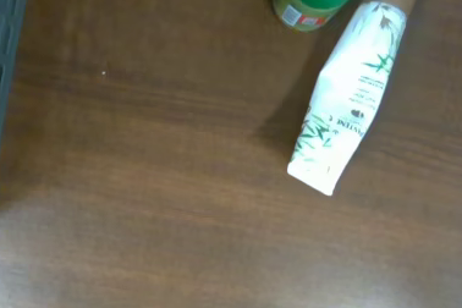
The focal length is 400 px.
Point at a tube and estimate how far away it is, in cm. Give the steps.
Position in the image: (357, 67)
Edge pixels: (321, 69), (383, 93)
Size in the image = √((383 - 321)² + (93 - 69)²) = 66 px
Real size ≈ 6.4 cm
Depth = focal length · real size / size in the image = 400 · 6.4 / 66 = 38.8 cm
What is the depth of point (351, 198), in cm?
42.7
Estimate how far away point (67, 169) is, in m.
0.413
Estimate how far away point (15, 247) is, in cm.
41.5
